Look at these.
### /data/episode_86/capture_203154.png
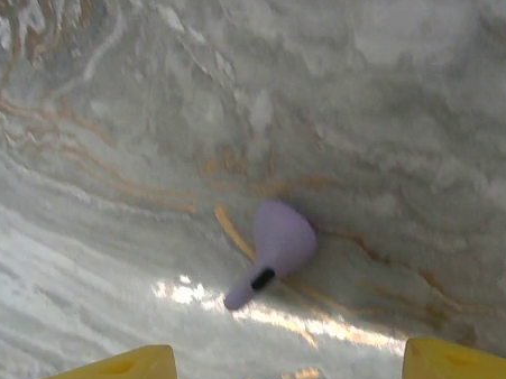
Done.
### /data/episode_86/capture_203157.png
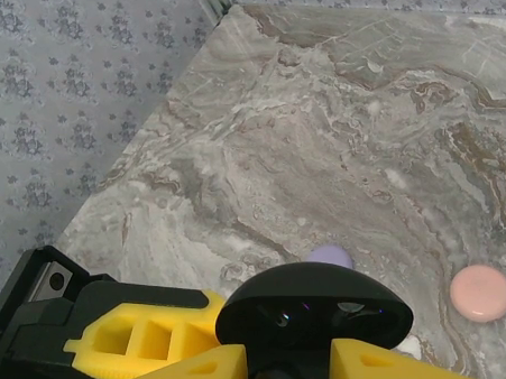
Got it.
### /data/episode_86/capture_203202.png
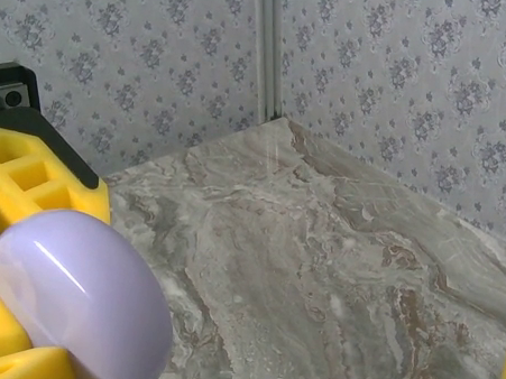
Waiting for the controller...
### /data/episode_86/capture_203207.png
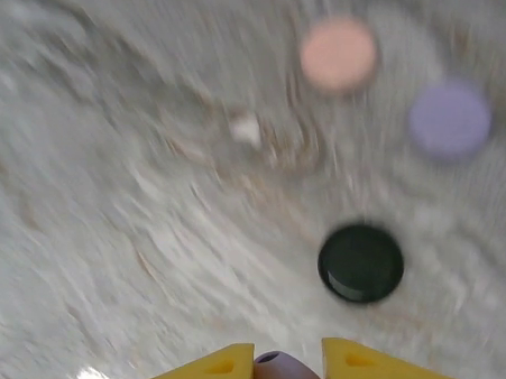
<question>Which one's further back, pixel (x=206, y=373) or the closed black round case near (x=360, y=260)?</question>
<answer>closed black round case near (x=360, y=260)</answer>
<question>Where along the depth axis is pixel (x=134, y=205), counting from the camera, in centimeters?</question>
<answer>30.5</answer>
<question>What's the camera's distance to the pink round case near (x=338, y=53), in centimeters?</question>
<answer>27.9</answer>
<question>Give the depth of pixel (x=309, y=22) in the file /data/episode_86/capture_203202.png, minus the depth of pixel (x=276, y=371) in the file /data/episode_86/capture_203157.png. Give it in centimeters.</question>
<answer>70.0</answer>
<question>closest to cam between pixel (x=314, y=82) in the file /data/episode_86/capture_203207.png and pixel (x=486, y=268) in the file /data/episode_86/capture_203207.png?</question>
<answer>pixel (x=486, y=268) in the file /data/episode_86/capture_203207.png</answer>
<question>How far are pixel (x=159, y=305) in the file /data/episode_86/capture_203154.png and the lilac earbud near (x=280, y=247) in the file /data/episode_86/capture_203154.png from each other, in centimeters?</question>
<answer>4.7</answer>
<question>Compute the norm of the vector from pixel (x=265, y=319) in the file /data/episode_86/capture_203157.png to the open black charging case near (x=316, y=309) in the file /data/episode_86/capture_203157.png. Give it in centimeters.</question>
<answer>1.2</answer>
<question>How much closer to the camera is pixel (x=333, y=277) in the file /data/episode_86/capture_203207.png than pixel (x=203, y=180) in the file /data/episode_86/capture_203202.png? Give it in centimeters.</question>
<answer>48.1</answer>
